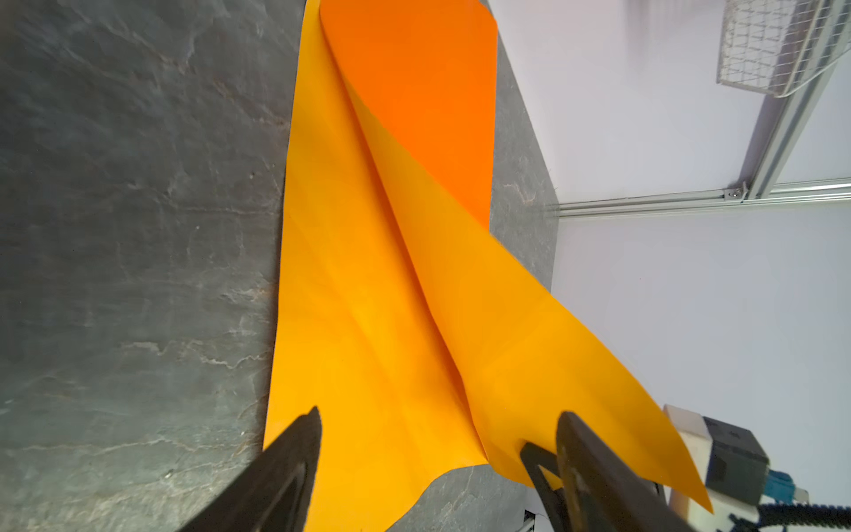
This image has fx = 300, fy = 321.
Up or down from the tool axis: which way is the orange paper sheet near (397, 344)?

Move down.

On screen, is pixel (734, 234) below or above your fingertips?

In the 2D image, pixel (734, 234) is above the fingertips.

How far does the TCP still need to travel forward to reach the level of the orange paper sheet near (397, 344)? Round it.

The orange paper sheet near (397, 344): 0.15 m.

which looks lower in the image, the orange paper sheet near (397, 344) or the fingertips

The fingertips are lower in the image.

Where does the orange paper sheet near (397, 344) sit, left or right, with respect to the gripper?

Left.

